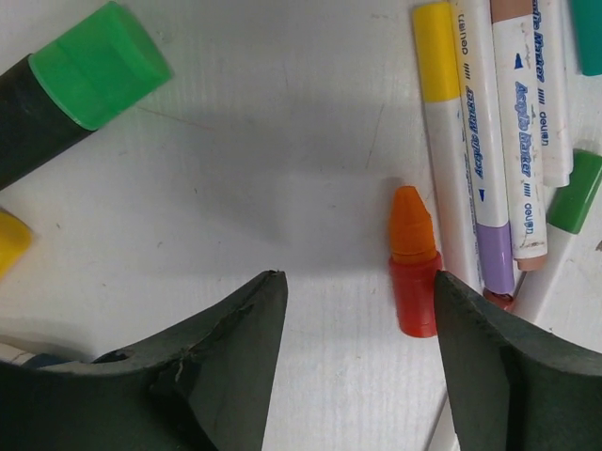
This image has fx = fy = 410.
Ignore everything else; how wide is the short orange marker seen at (x=417, y=262)?
A: 2 centimeters B: 3 centimeters C: 6 centimeters D: 11 centimeters
Answer:
A: 2 centimeters
How long is the short orange marker seen at (x=417, y=262) in actual size?
A: 6 centimeters B: 11 centimeters
Answer:
A: 6 centimeters
What's the distance from my viewpoint to the green-capped marker seen at (x=84, y=79)?
A: 12 centimeters B: 24 centimeters C: 8 centimeters D: 17 centimeters
Answer:
A: 12 centimeters
Give the 3D distance separating the short orange marker seen at (x=417, y=262) and the green-capped marker seen at (x=84, y=79).
A: 7 centimeters B: 2 centimeters C: 4 centimeters D: 12 centimeters
Answer:
D: 12 centimeters
